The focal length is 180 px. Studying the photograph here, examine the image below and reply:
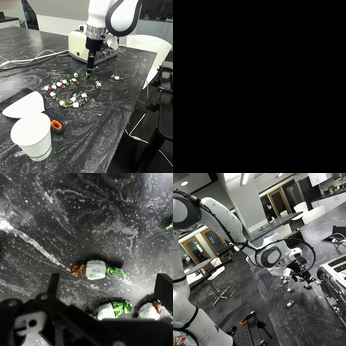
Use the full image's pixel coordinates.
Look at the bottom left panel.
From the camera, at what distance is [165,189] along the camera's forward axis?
0.171 metres

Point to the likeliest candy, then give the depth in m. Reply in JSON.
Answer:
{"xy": [95, 270], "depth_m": 0.189}

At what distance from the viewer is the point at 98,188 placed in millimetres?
168

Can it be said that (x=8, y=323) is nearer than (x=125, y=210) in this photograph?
Yes

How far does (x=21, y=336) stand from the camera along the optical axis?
0.343ft

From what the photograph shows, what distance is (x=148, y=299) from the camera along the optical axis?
0.757 feet

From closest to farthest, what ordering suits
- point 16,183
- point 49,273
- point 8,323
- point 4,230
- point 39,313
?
point 8,323 < point 39,313 < point 16,183 < point 4,230 < point 49,273

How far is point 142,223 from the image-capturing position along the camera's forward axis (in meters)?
0.185

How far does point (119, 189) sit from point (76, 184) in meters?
0.041

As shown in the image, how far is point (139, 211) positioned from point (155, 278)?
84 millimetres

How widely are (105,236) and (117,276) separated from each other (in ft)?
0.177

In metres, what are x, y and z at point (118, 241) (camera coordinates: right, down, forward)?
(0.034, -0.019, 0.193)

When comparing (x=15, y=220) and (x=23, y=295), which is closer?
(x=15, y=220)

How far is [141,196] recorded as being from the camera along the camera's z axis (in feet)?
0.567

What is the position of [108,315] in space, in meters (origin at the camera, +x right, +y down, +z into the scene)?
(0.027, 0.070, 0.223)

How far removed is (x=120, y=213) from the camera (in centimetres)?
17.9

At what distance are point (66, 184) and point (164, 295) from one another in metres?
0.131

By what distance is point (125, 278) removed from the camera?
216 millimetres
